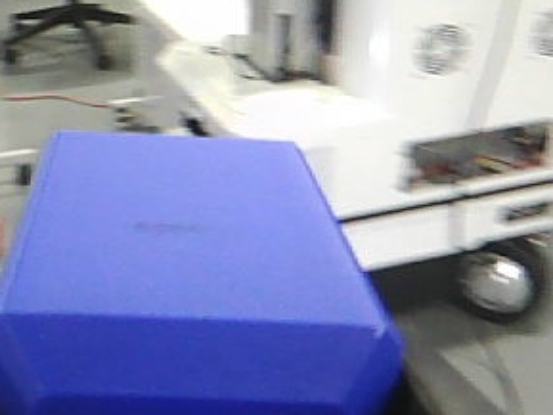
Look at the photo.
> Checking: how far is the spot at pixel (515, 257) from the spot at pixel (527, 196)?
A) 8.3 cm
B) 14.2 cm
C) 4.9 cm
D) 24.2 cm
B
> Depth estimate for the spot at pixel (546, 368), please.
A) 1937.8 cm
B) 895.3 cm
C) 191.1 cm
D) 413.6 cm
C
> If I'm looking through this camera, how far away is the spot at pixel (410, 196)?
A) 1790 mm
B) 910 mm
A
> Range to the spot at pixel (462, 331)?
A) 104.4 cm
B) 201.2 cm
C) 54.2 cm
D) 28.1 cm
B
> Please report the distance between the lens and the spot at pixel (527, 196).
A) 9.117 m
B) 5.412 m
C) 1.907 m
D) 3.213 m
C
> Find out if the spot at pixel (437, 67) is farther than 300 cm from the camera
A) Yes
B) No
B
